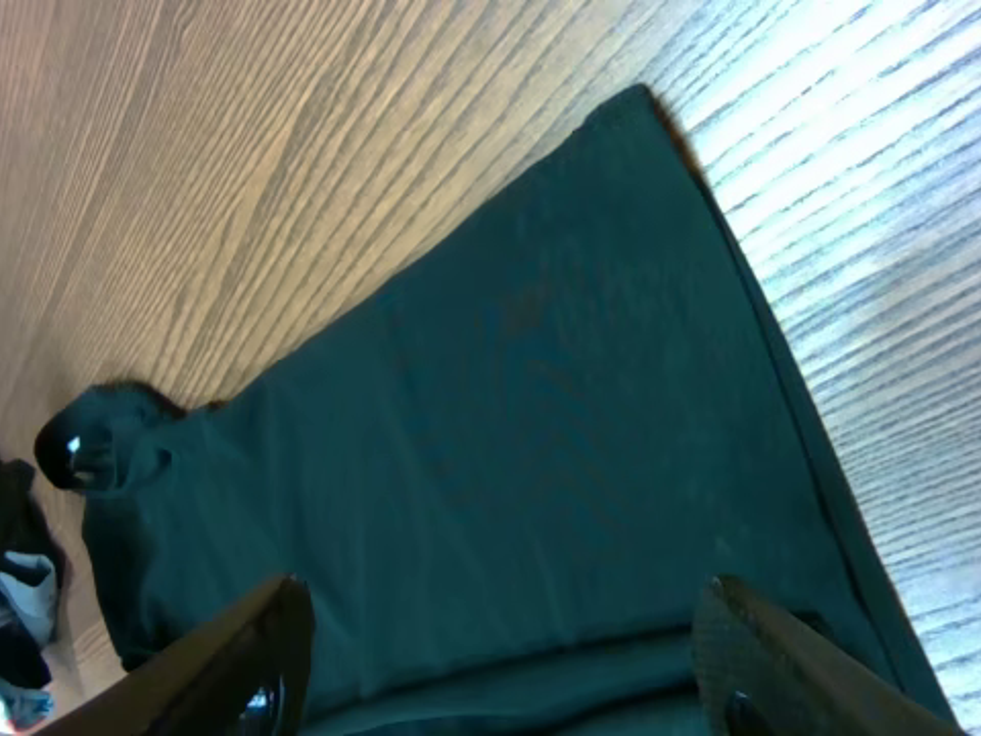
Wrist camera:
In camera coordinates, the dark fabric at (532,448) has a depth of 277 mm.
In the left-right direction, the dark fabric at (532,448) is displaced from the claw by 12 mm to the right.
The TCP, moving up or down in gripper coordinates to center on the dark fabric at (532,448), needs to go 75 mm down.
